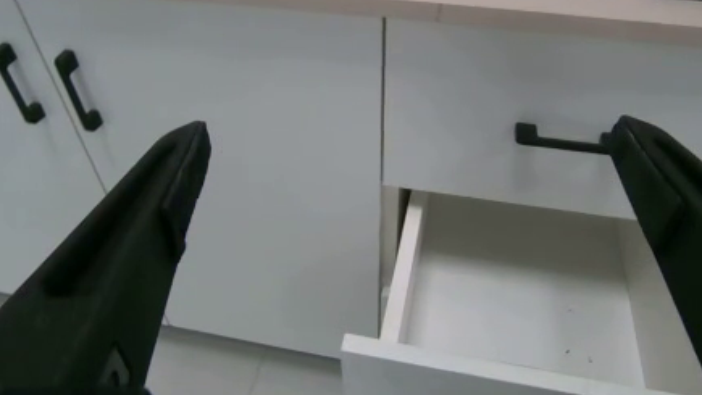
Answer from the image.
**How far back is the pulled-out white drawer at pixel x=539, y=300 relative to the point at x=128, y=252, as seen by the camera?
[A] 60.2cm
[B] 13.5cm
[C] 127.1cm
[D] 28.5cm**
A

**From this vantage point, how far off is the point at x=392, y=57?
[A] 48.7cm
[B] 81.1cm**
A

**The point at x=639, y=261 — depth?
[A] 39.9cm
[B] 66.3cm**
B

